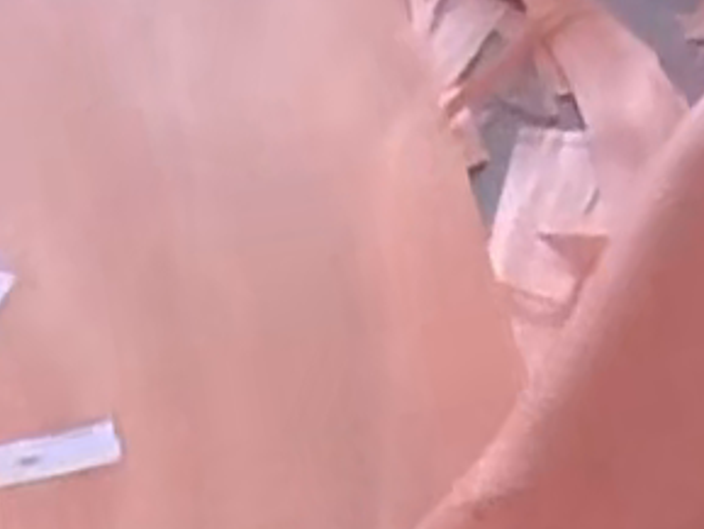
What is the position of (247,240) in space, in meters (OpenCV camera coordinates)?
(-0.035, -0.008, 0.535)

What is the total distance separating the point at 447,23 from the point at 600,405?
4.646ft

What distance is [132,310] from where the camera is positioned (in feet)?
1.690

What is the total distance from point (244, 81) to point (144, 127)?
0.043 metres

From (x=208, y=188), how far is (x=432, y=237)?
79mm

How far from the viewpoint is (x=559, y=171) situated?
1560 millimetres

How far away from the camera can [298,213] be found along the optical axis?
541mm

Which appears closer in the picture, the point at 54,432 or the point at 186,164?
the point at 54,432

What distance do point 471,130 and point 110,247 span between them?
1101 millimetres

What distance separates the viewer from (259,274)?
20.80 inches

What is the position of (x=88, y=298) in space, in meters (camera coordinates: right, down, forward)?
(-0.084, 0.011, 0.515)

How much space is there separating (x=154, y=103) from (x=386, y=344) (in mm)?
127

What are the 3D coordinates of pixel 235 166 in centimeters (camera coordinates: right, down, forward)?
(-4.1, -3.4, 55.4)

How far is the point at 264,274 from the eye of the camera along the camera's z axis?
52.9 cm

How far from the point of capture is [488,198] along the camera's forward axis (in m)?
1.571

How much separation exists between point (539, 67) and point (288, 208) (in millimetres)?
1137

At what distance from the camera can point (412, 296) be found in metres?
0.523

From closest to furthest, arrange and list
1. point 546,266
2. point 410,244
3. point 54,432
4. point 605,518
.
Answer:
point 605,518 < point 54,432 < point 410,244 < point 546,266

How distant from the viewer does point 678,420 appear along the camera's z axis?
0.321 metres

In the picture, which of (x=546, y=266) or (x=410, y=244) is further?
(x=546, y=266)

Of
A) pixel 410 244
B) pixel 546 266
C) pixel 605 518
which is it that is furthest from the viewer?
pixel 546 266

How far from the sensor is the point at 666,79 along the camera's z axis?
1662 millimetres

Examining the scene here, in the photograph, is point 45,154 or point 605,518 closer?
point 605,518
